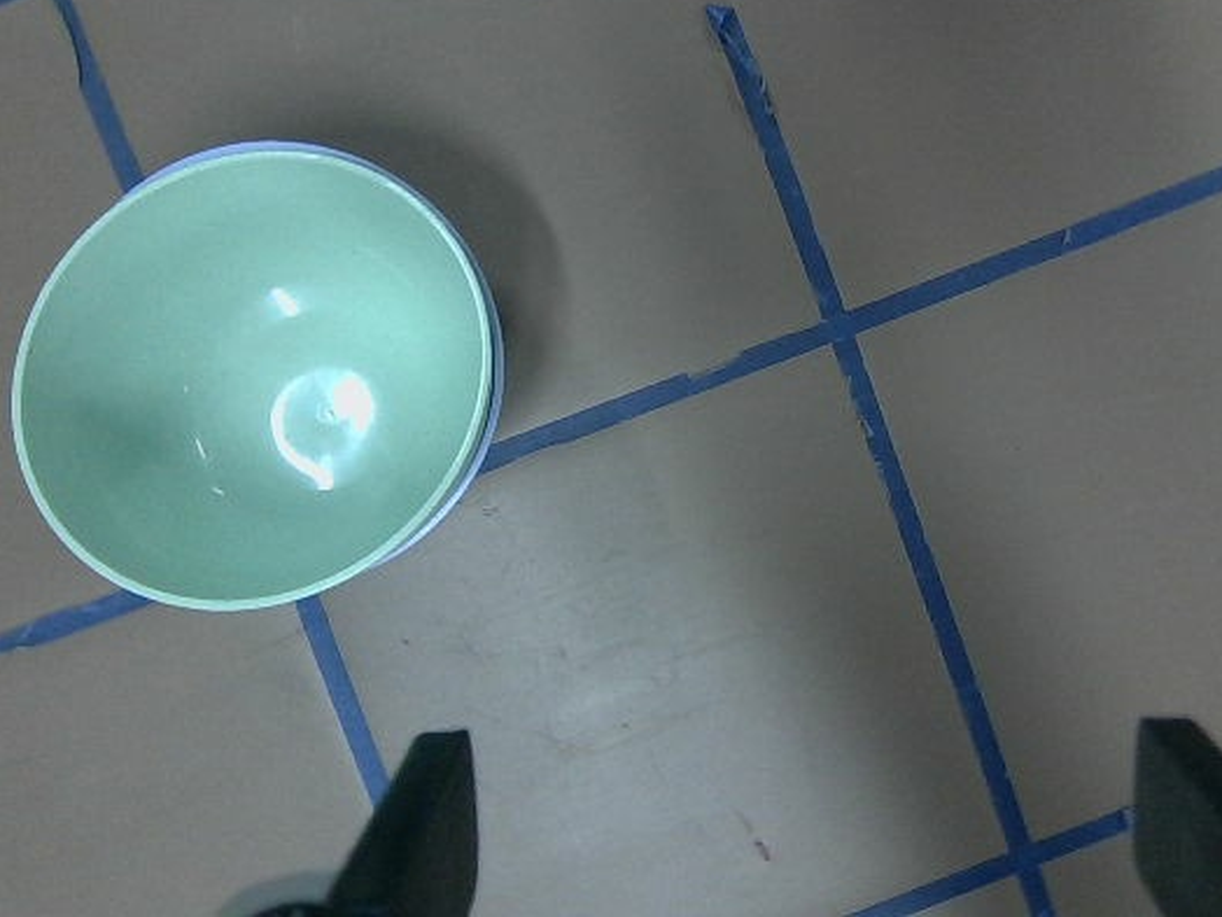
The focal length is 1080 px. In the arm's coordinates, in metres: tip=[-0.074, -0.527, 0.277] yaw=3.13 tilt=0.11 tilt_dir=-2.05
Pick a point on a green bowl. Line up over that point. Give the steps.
Green bowl: pixel (257, 374)
Spot straight below the gripper: (714, 494)
Gap right in the image ≈ -0.177 m
Gap up in the image ≈ 0.053 m
Image right, in the arm's axes = (cos(yaw), sin(yaw)) = (cos(3.13), sin(3.13)) = (-1.000, 0.012)
Image up, in the arm's axes = (-sin(yaw), cos(yaw)) = (-0.012, -1.000)
Move = gap right · image right + gap up · image up = -0.177 · (-1.000, 0.012) + 0.053 · (-0.012, -1.000) = (0.176, -0.055) m
New position = tip + move = (-0.074, -0.527) + (0.176, -0.055) = (0.102, -0.582) m
Length of the move = √(0.176² + (-0.055)²) = 0.184 m
Lined up to begin with (within 0.02 m)? 0.184 ≥ 0.02, so no
